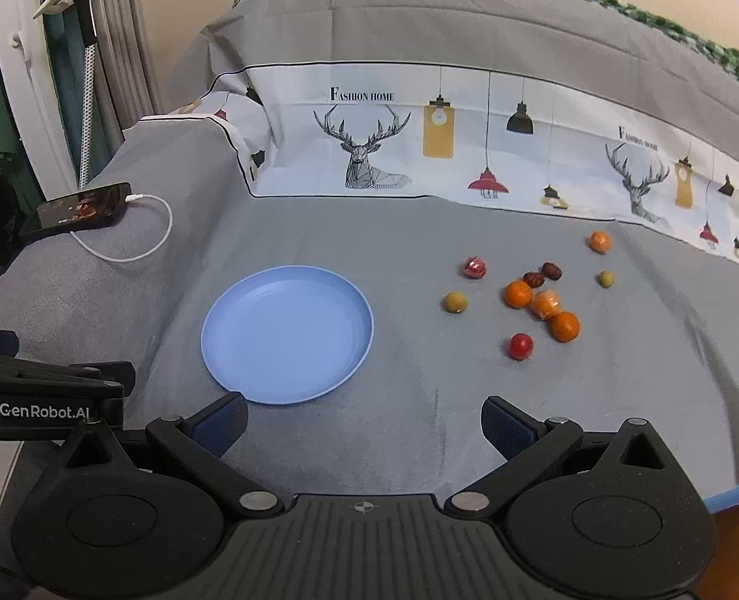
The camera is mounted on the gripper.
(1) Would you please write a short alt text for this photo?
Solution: Robot gripper facing a plate and small fruits
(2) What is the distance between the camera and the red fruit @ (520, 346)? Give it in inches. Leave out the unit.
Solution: 15.0
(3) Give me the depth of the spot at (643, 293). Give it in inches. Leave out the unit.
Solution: 18.3
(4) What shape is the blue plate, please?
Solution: Round
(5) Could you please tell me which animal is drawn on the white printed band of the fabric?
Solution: A deer with antlers
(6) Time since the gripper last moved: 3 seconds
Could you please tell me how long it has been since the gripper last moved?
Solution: It has been 3 seconds since the gripper last moved.
